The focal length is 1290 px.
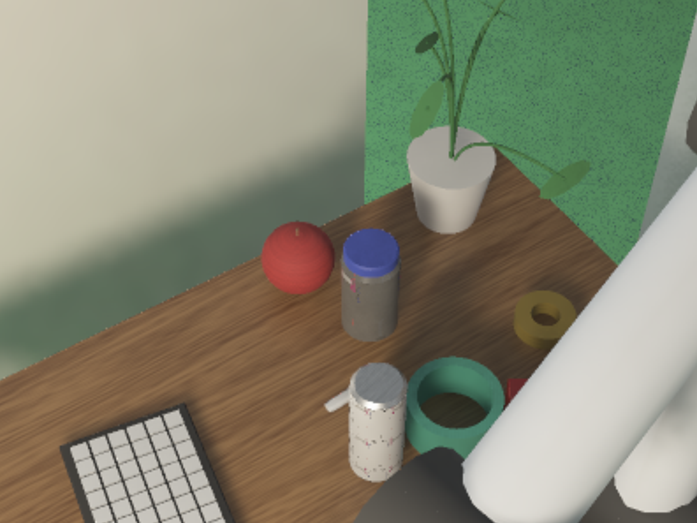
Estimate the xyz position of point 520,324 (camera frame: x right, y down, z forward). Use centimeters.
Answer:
(18.4, 6.8, 137.8)

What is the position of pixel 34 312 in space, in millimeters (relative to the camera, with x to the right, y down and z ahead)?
(-425, 69, 1768)

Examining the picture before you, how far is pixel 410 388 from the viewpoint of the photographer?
1.29 m

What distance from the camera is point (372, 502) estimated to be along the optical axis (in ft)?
2.46

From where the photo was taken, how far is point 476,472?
2.481 ft

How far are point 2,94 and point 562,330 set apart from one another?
687mm

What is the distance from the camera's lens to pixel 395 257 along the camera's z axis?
51.28 inches

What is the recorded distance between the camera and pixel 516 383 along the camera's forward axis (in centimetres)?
127.9

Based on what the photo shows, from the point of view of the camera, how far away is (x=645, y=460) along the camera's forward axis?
103.5 cm

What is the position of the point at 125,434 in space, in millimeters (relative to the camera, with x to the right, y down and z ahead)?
(-221, 171, 1296)

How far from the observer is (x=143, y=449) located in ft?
4.20

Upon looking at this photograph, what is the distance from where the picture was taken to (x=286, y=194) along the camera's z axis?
6.261ft

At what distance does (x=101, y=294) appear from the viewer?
1.82 meters
